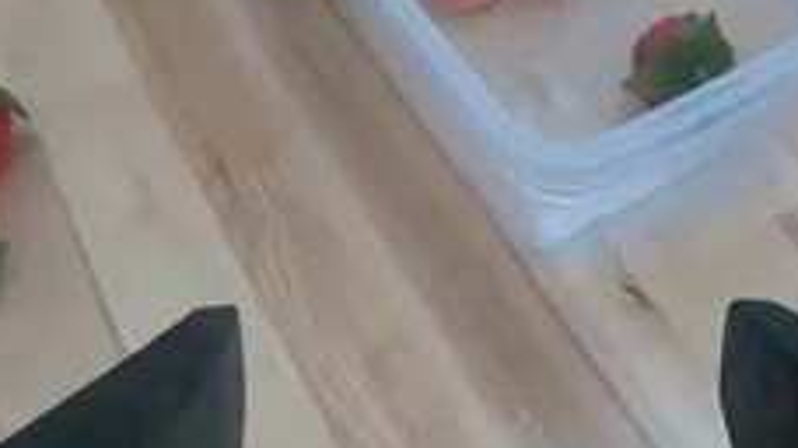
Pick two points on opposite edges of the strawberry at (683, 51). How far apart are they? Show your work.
Physical size ≈ 3.4 cm
Endpoints: (625, 83), (720, 31)
Apparent size = sqrt((720 - 625)^2 + (83 - 31)^2) = 108 px
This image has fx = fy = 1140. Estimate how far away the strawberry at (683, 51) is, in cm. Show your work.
Distance from the camera = focal length * physical size / apparent size = 1140 * 3.4 / 108 = 35.9 cm
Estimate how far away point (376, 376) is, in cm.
34.3
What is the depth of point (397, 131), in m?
0.396
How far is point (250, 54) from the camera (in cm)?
42.4
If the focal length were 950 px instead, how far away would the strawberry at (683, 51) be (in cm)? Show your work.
Distance from the camera = focal length * physical size / apparent size = 950 * 3.4 / 108 = 29.9 cm
